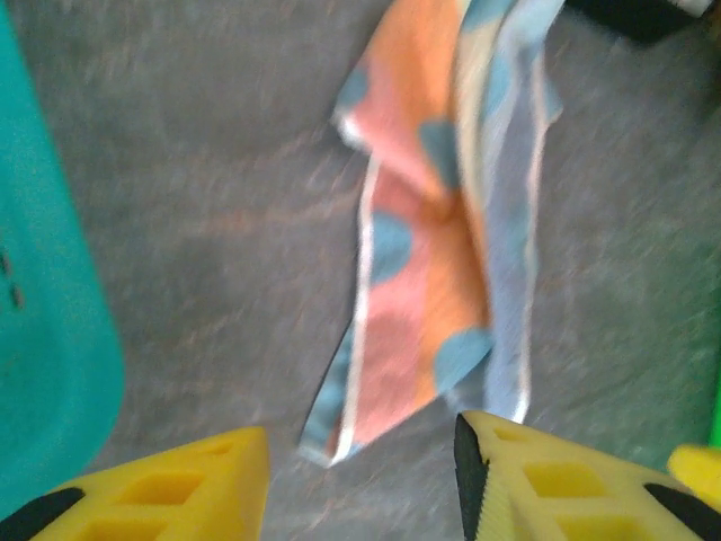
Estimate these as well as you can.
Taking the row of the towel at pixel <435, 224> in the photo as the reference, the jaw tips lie below it.
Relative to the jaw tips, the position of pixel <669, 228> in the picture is higher.
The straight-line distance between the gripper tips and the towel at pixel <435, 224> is 17.1 centimetres.
